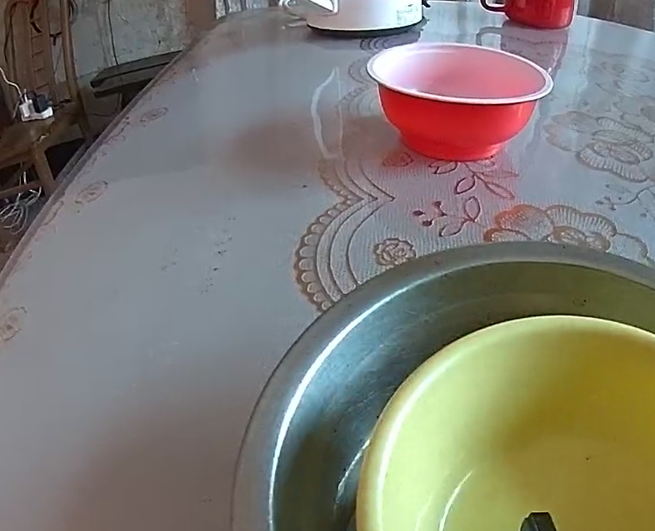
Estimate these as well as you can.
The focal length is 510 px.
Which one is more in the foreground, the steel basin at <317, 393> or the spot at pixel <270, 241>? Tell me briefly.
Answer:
The closer one is the steel basin at <317, 393>.
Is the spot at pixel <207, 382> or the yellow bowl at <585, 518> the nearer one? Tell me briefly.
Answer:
The yellow bowl at <585, 518>, it seems.
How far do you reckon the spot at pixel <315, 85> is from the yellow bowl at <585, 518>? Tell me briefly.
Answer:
They're about 15.7 inches apart.
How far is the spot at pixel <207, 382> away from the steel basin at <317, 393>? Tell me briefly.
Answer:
The distance is about 3.3 inches.
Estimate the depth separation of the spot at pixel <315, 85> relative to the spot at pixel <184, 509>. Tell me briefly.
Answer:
It's 10.6 inches deeper.
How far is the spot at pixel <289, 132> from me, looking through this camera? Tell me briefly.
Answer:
Maybe 14.3 inches.
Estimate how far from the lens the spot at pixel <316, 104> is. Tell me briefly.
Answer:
Close to 15.7 inches.
